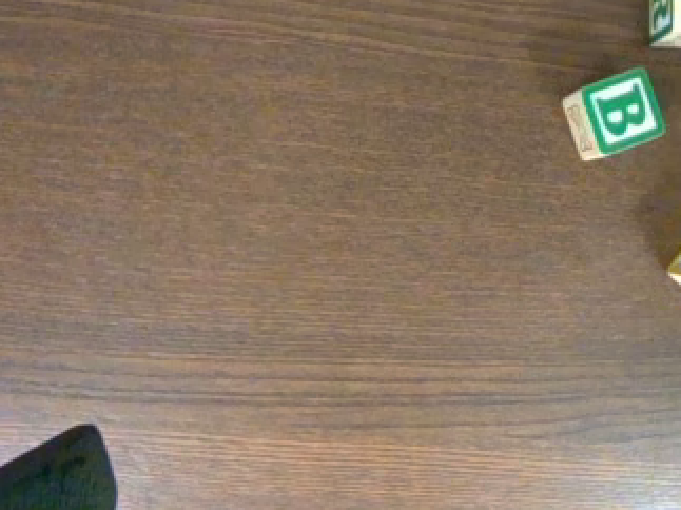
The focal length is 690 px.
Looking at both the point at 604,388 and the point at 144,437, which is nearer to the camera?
the point at 604,388

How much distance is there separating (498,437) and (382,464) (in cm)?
5.4

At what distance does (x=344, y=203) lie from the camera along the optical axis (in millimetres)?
311

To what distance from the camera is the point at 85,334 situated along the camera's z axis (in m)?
0.33

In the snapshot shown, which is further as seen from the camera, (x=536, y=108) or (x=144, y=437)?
(x=144, y=437)

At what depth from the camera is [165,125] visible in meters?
0.32

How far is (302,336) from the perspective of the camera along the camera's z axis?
31.7 cm

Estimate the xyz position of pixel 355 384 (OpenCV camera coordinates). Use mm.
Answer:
(8, 58, 316)

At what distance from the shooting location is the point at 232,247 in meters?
0.32

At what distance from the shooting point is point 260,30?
30.9 cm

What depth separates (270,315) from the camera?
31.7 centimetres

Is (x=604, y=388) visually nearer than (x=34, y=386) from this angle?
Yes

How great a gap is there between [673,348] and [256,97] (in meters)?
0.22

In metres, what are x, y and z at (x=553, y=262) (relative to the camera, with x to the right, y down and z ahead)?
(0.097, 0.004, 0.304)

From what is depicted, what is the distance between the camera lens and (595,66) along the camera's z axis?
0.971 ft

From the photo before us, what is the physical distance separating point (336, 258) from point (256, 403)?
0.07 meters

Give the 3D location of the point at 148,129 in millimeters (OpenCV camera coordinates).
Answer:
(-83, -56, 316)

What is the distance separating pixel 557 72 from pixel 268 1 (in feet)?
0.44

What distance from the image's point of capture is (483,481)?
31.4cm

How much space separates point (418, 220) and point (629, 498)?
163mm

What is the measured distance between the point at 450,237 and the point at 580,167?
6.8cm
